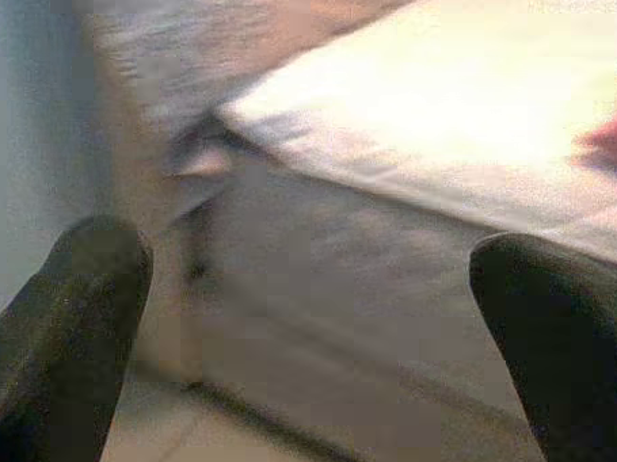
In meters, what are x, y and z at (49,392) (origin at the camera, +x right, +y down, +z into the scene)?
(-0.030, 0.019, 0.062)

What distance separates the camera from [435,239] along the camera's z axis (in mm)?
641

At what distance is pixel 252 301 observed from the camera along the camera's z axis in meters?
0.837

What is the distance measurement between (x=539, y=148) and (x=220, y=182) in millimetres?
390

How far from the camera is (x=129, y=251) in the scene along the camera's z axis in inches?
3.43

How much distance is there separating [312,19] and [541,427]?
2.748 feet

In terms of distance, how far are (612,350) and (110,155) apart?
2.732ft

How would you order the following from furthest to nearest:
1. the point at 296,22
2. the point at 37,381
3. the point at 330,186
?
the point at 296,22, the point at 330,186, the point at 37,381

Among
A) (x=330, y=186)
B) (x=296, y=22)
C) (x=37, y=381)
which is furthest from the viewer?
(x=296, y=22)

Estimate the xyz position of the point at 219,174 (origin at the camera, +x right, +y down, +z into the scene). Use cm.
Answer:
(-11.7, -7.4, 71.6)

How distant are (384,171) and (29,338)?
1.962 ft

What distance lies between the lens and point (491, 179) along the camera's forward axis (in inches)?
23.94

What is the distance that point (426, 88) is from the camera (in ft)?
2.389

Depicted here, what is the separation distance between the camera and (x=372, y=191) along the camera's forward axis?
2.136 feet

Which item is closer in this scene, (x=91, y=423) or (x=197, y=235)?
(x=91, y=423)

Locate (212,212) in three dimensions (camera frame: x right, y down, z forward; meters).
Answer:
(-0.139, -0.027, 0.791)

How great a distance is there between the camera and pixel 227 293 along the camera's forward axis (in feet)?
2.808

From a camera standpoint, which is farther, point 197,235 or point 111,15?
point 197,235

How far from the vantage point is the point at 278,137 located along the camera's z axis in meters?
0.683

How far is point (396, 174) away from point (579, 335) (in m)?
0.571

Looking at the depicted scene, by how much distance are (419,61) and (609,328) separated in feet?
2.624

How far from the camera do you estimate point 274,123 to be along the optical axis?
0.683 m

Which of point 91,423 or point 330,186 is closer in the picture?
point 91,423
